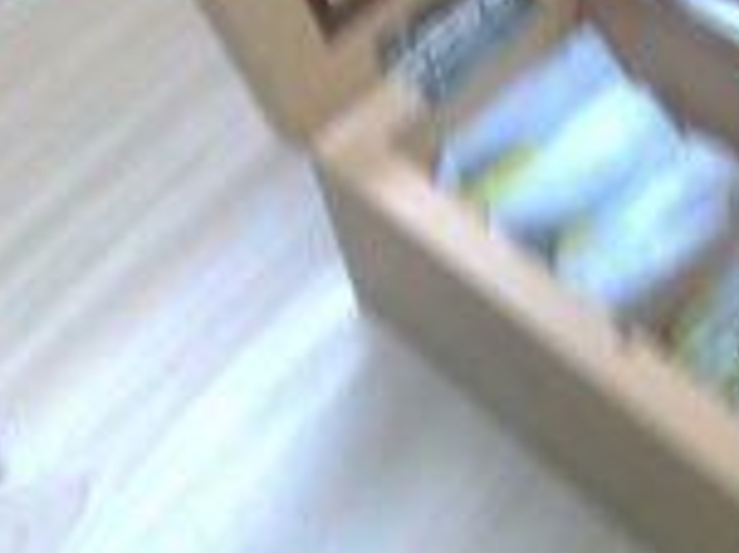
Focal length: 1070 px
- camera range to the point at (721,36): 9 inches
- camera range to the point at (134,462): 11 inches
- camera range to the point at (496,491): 11 inches
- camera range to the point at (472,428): 11 inches
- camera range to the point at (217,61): 14 inches
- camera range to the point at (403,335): 11 inches
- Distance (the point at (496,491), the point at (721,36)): 5 inches
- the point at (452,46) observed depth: 10 inches
